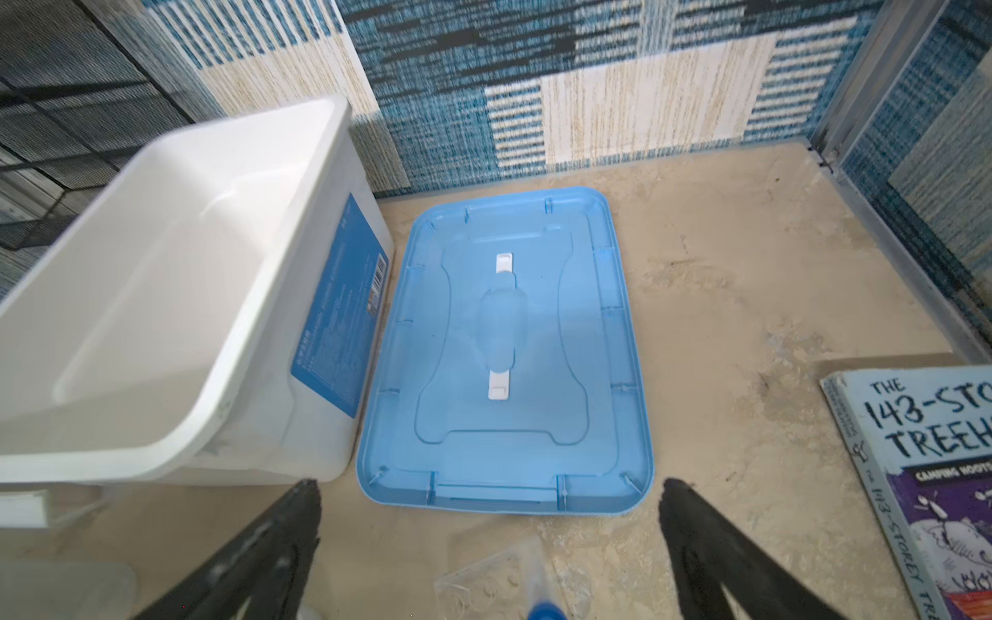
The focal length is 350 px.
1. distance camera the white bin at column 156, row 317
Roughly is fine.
35 cm
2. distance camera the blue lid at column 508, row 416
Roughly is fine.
31 cm
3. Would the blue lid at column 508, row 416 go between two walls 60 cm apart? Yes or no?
yes
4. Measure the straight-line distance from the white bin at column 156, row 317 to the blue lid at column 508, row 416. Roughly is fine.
36 cm
